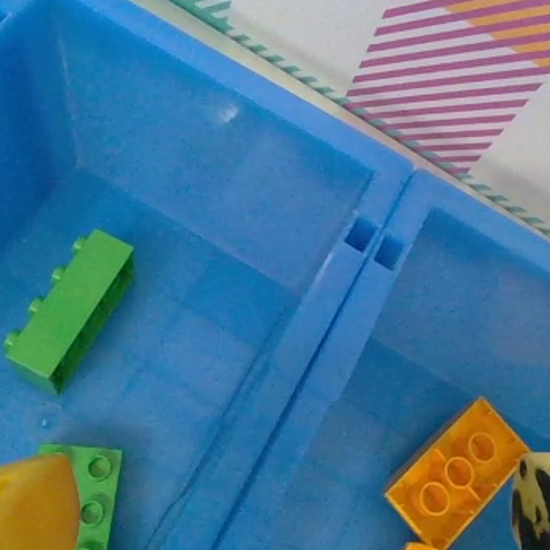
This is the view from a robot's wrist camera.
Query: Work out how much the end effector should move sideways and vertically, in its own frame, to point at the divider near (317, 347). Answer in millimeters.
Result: Go 7 mm right and 32 mm down.
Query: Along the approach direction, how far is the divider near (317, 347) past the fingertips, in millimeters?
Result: Still 83 mm.
